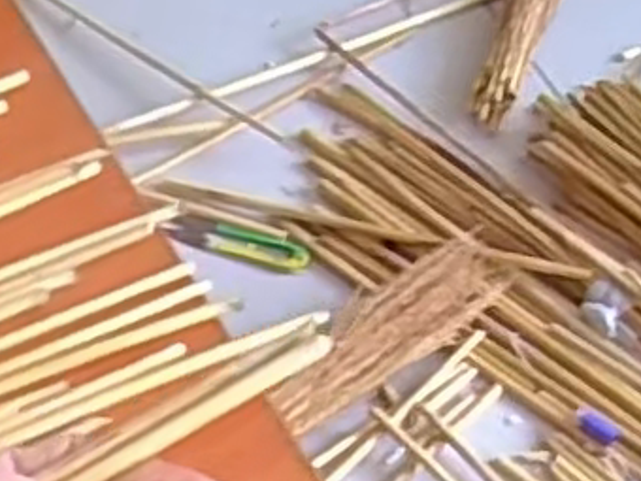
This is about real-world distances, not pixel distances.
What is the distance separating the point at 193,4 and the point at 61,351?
23.19 inches

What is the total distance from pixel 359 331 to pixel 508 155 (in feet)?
0.820

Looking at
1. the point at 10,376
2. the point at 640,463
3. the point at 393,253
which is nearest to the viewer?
the point at 10,376

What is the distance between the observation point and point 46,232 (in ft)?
2.168

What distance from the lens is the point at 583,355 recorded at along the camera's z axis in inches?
34.91

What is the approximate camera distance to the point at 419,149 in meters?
1.007

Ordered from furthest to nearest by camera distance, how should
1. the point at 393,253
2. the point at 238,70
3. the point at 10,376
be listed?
the point at 238,70 > the point at 393,253 > the point at 10,376

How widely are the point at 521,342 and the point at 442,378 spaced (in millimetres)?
66

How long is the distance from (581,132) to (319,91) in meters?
0.228

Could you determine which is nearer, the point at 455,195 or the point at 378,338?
the point at 378,338

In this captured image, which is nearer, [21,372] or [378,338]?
[21,372]

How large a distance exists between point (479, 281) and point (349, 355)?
0.121 metres

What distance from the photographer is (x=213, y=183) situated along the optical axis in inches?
39.94

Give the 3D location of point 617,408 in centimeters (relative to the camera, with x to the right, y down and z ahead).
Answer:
(21.3, 12.0, 86.3)

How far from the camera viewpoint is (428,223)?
95.1cm

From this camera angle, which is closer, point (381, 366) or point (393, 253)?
point (381, 366)

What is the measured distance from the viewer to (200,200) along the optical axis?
1.001m

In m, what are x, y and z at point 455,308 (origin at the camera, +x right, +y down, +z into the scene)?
(0.098, 0.050, 0.884)

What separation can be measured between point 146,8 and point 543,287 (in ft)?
1.546

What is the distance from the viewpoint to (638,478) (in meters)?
0.833

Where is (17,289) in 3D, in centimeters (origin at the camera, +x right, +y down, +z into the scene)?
(-15.6, 2.5, 63.4)

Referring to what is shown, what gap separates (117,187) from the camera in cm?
69.6

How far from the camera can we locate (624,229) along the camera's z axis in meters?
0.963
